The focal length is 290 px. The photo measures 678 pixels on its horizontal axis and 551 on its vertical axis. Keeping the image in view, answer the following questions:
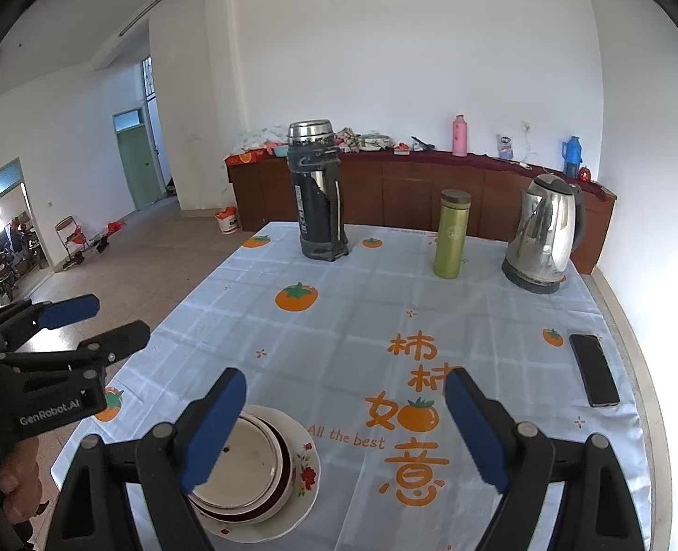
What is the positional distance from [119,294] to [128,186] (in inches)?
149.71

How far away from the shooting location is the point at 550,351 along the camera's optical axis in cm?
38.7

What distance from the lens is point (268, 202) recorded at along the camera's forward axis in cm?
274.4

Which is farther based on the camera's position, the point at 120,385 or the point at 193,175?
the point at 193,175

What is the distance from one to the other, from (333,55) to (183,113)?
2104 mm

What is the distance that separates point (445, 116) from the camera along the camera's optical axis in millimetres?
2074

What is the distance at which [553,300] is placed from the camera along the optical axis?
0.496 m

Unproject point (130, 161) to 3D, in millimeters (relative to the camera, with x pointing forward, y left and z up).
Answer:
(4497, 4395, 2504)

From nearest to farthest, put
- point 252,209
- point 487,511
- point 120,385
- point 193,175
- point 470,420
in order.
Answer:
point 470,420 < point 487,511 < point 120,385 < point 252,209 < point 193,175

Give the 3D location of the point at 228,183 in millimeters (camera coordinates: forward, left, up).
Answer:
(3097, 1311, 1111)

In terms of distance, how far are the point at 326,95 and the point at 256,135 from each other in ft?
2.623

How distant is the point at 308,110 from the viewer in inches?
97.60

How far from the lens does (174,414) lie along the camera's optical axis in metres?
0.354

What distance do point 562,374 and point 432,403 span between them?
243 mm

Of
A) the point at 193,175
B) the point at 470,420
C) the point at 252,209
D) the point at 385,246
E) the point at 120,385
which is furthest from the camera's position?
the point at 193,175

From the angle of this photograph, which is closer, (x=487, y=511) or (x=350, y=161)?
(x=487, y=511)

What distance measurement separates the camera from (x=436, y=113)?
209.2cm

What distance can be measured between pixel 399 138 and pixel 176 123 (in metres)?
2.934

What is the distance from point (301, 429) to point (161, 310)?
2176 mm

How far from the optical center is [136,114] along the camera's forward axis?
14.283 ft

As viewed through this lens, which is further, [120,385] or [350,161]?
[350,161]

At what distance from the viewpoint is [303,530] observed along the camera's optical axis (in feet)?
0.718

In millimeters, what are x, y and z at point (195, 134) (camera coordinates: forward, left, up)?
(3002, 1824, 1835)
